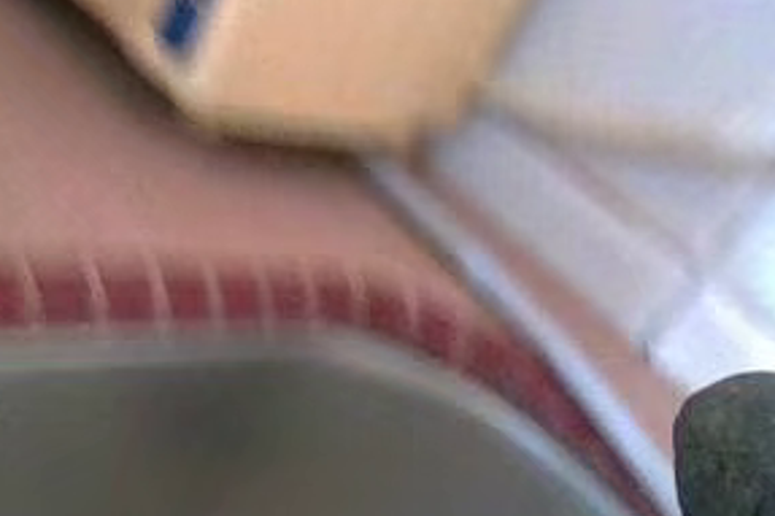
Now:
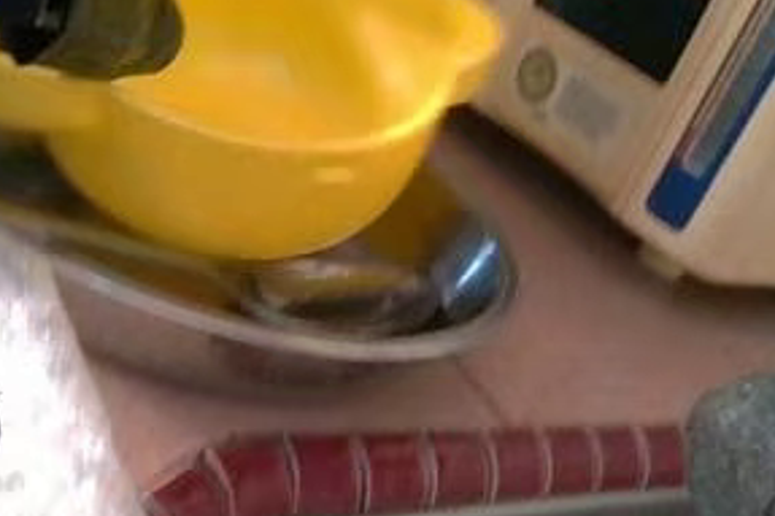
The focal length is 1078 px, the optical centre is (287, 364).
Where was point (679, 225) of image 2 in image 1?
[190, 63]
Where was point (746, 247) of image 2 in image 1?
[258, 85]
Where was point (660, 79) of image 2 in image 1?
out of view
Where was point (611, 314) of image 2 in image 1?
[112, 158]
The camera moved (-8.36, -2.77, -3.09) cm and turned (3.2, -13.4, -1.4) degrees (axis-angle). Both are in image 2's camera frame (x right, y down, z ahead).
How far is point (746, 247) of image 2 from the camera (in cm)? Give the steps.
In image 1: (258, 85)
Lens distortion: small
With the camera's turn undone = (258, 85) rotated by (-3.2, 13.4, 1.4) degrees = (518, 146)
Parallax in x = 518 - 746 = -228 px
Pixels from centre = 518 - 287 = 231 px
Depth = (focal length * move right - pixels from centre * move ahead) / parallax = (1078 * (-8.36) - 231 * (-3.09)) / (-228) = (-9012.08 - (-713.79)) / (-228) = -8298.29 / (-228) = 36.4 cm
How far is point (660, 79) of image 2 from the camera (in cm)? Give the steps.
In image 1: out of view, so can't triangulate
Depth ~ 36.2 cm
